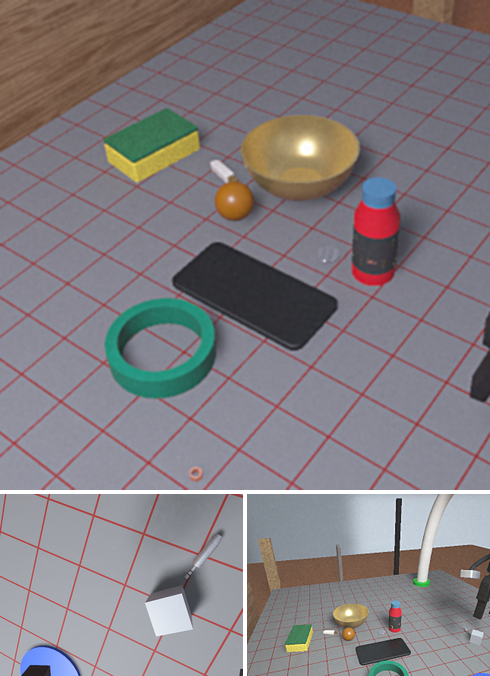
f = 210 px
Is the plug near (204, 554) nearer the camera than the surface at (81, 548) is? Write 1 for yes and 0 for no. 1
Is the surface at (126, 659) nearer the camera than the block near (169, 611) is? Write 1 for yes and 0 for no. 0
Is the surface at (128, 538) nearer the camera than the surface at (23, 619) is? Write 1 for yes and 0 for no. 1
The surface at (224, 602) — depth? The surface at (224, 602) sits about 18.0 centimetres away.
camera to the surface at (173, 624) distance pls 16.6 centimetres.
